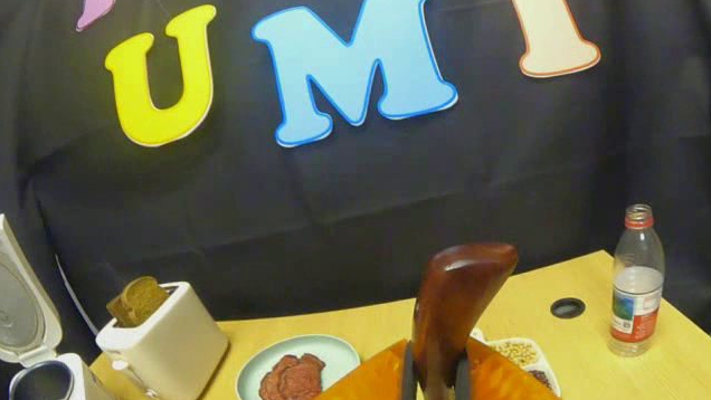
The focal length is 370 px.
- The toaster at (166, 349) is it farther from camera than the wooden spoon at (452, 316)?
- Yep.
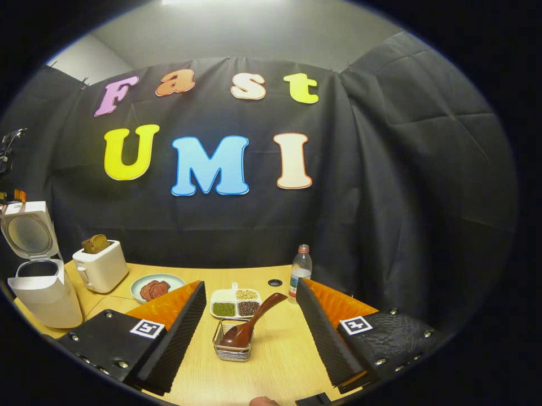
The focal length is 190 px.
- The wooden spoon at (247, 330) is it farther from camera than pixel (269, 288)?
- Nope.
